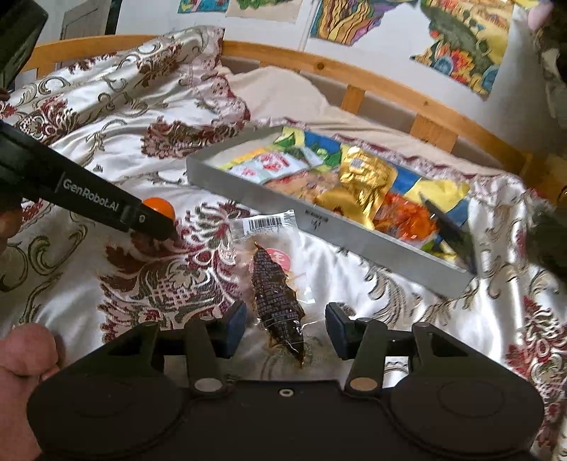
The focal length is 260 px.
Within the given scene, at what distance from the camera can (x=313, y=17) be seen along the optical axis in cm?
54.1

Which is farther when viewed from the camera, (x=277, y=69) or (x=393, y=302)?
(x=277, y=69)

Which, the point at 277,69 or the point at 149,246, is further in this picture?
the point at 277,69

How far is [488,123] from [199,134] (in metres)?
0.707

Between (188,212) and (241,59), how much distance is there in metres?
0.639

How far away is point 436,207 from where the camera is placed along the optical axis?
0.268 m

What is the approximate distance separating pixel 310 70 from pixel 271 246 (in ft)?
2.008

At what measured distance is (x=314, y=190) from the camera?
0.278m

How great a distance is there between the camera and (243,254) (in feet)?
0.577

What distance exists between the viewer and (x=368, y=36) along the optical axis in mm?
522

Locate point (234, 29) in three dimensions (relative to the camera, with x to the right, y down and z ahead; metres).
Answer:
(-0.168, -0.690, 0.630)

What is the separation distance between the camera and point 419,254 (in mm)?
218

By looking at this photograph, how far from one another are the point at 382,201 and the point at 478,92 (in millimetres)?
574

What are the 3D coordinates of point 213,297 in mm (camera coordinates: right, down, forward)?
(-56, 40, 195)

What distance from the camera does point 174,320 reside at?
0.564 feet

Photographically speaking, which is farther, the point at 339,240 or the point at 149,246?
the point at 339,240

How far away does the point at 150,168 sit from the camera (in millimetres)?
311

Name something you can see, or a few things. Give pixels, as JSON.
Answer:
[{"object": "clear vacuum pouch", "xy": [276, 280]}]
